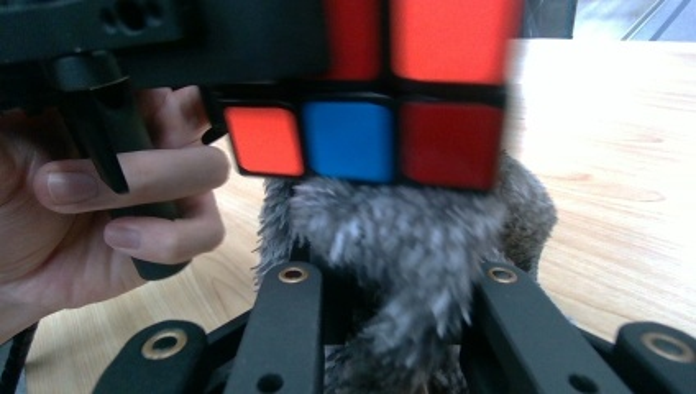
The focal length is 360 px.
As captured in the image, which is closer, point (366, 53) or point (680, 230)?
point (366, 53)

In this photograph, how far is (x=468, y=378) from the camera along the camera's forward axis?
0.069m

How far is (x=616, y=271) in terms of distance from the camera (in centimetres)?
19.1

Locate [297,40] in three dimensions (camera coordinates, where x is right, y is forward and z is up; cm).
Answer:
(-0.8, 6.2, 2.7)

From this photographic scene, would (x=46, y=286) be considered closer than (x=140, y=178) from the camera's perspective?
No

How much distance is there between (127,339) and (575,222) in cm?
30.4

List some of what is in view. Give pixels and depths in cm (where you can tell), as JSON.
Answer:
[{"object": "cube", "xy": [370, 140]}, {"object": "cloth", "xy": [401, 238], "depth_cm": 6.8}]

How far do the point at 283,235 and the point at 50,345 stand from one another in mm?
275

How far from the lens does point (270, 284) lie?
6.9 centimetres

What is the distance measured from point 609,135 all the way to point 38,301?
14.65 inches

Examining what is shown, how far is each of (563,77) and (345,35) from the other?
381mm

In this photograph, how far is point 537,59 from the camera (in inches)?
15.98

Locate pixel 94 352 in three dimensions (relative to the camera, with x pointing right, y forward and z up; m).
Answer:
(-0.170, 0.238, -0.105)

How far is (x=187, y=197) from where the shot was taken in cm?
15.3

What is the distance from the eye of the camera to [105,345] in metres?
0.240

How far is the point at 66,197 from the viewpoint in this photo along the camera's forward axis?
0.115 m

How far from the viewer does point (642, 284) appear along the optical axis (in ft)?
0.597

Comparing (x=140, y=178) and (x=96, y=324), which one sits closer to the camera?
(x=140, y=178)
